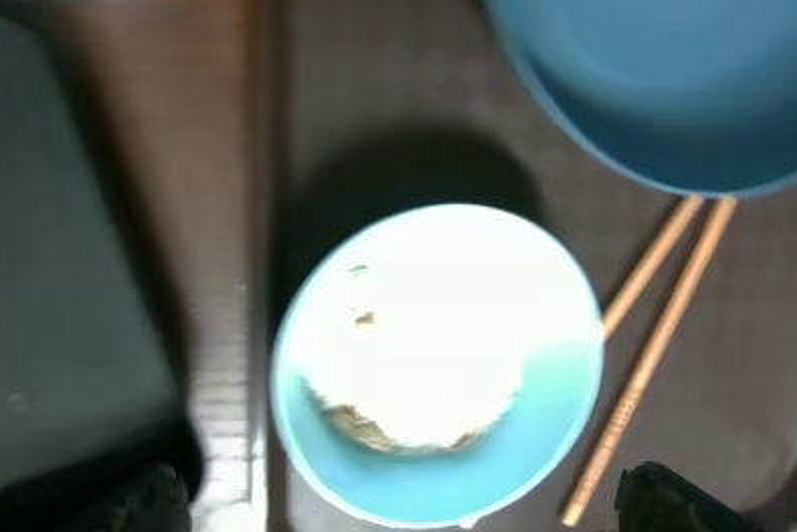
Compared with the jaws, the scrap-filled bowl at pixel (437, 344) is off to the right.
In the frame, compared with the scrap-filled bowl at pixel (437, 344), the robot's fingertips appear lower.
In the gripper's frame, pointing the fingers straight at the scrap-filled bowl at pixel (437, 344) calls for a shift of 1.6 centimeters right and 7.2 centimeters down.
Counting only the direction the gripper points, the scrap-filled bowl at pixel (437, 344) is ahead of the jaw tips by 15.3 centimeters.
